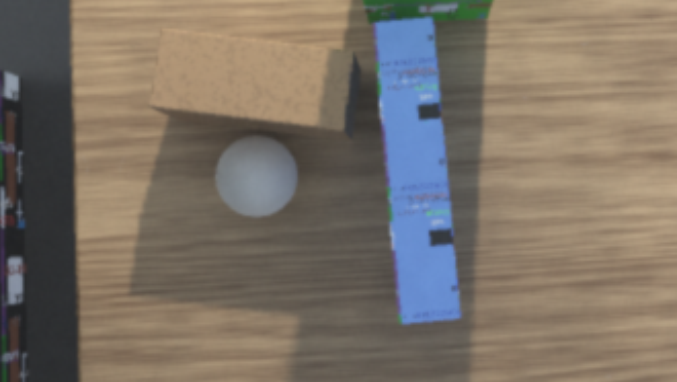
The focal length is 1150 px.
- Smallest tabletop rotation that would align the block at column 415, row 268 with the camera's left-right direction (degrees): 85
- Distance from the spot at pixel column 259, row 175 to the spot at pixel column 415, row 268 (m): 0.09
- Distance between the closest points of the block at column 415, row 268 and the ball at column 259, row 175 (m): 0.04
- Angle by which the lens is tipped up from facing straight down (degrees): 5
